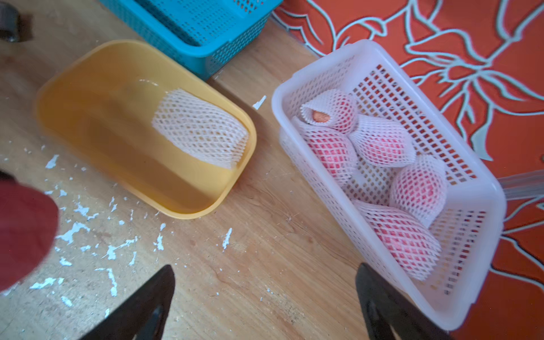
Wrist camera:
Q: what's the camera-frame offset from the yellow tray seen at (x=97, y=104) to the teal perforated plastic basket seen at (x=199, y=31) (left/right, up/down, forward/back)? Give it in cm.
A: right 12.2; up 16.5; forward 9.3
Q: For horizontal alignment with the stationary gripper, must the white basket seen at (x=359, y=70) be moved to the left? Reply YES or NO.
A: YES
